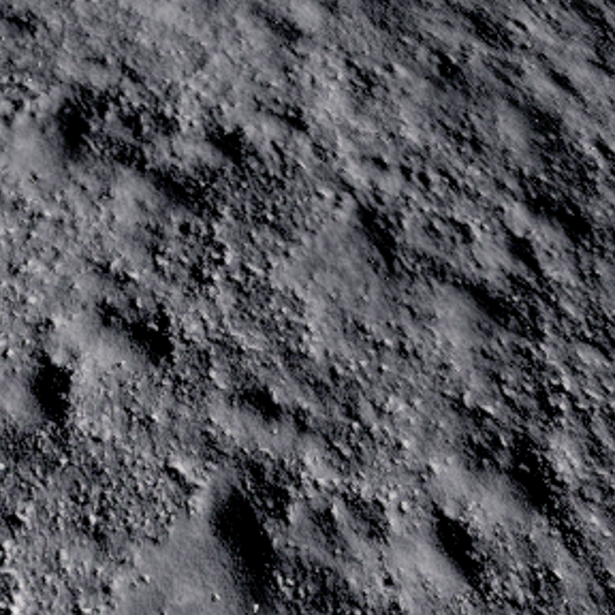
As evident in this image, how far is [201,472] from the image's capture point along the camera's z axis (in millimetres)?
6390

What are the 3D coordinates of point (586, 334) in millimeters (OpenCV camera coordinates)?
(3388, 344, 8005)

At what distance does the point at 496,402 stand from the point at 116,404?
3.93 meters

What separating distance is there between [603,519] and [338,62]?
771 centimetres

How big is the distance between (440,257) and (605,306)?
216 cm

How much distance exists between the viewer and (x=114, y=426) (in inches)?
259

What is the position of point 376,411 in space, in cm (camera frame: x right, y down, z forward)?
(74, 110, 701)

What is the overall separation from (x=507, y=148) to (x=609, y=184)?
158 cm

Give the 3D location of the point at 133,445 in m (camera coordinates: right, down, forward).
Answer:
(-1.61, 1.32, 6.49)

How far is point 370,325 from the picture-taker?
25.2 feet

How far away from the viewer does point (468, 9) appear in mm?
12462

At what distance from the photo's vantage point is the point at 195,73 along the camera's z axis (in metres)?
10.2

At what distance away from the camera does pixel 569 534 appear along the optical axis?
639cm

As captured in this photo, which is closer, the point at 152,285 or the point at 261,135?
the point at 152,285

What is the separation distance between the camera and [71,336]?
281 inches

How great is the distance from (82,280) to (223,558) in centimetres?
341

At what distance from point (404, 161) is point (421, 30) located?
3473 millimetres

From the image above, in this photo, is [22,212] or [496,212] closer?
[22,212]

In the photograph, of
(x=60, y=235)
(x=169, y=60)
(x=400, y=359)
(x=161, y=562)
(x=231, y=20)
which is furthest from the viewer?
(x=231, y=20)

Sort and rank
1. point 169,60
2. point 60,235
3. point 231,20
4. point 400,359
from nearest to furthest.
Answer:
point 400,359
point 60,235
point 169,60
point 231,20

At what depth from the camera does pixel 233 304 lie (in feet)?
25.1

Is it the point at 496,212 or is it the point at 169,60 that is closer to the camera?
the point at 496,212

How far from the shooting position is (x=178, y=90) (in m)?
9.92
